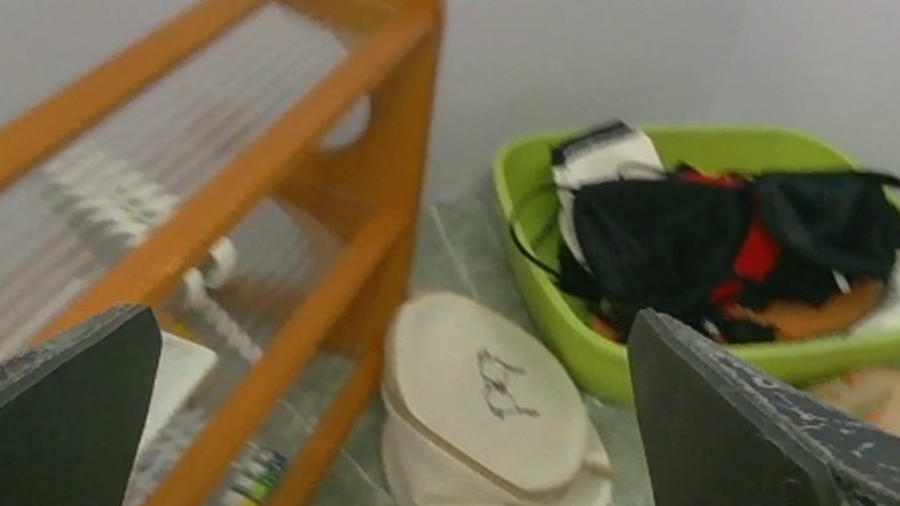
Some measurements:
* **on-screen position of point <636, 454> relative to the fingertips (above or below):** Below.
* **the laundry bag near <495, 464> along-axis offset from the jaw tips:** 14 cm.
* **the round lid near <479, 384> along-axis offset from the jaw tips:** 20 cm.
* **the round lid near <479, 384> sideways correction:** Right by 4 cm.
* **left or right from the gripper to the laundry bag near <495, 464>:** Right.
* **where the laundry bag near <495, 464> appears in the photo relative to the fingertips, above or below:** Below.
